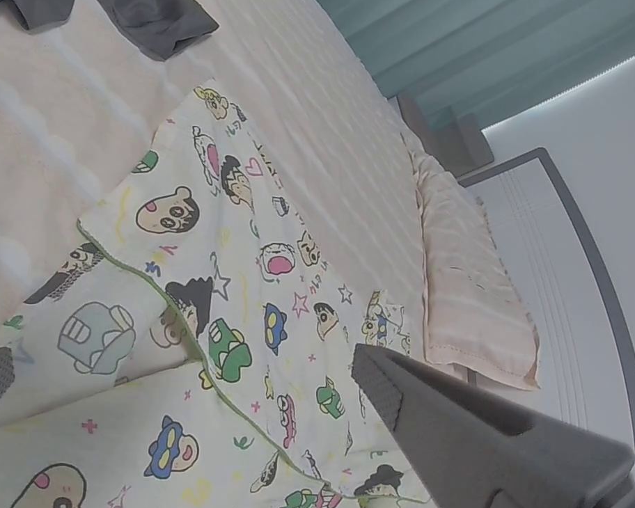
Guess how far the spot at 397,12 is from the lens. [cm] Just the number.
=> 129.8
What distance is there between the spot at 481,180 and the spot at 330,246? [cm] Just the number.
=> 118.3
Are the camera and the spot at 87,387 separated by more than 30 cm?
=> No
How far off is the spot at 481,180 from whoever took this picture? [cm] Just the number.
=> 145.7
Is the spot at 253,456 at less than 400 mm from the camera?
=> Yes
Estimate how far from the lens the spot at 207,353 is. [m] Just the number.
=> 0.245
